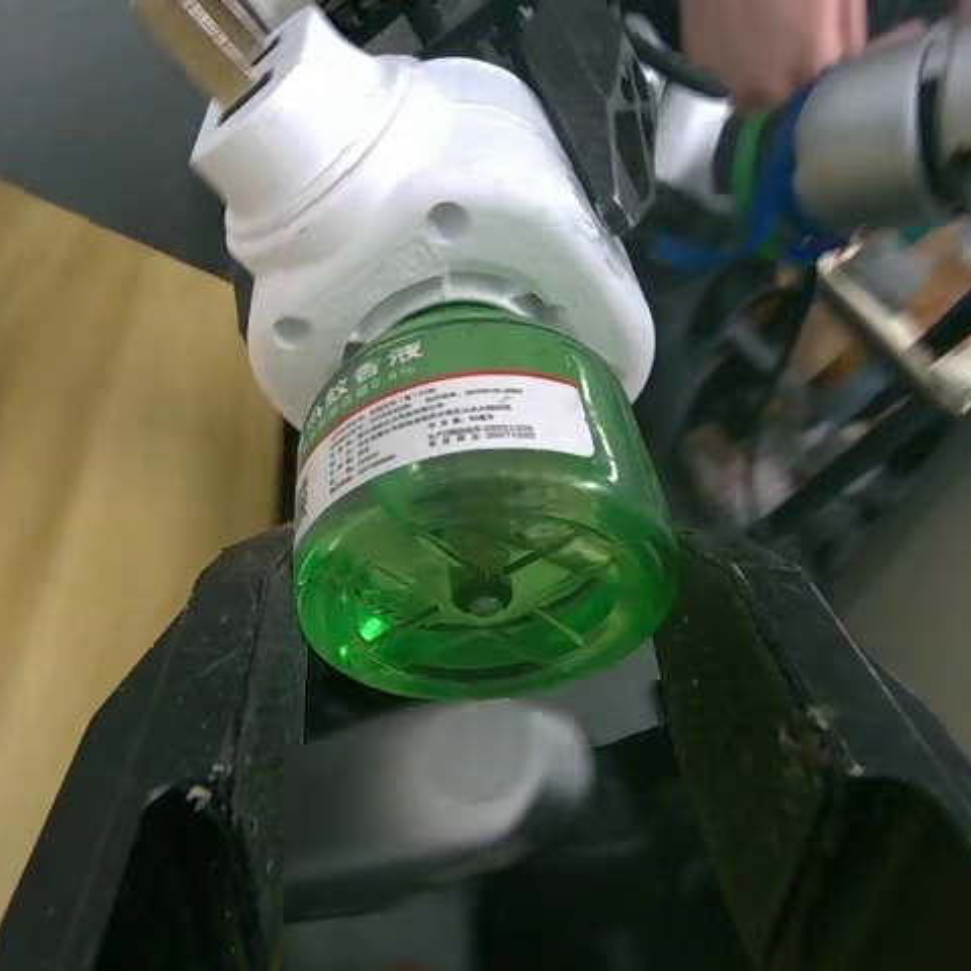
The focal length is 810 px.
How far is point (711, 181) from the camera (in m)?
0.310
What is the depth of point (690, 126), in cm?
30.7
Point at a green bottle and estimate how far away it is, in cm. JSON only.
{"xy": [486, 555], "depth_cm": 8.2}
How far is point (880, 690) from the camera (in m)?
0.063
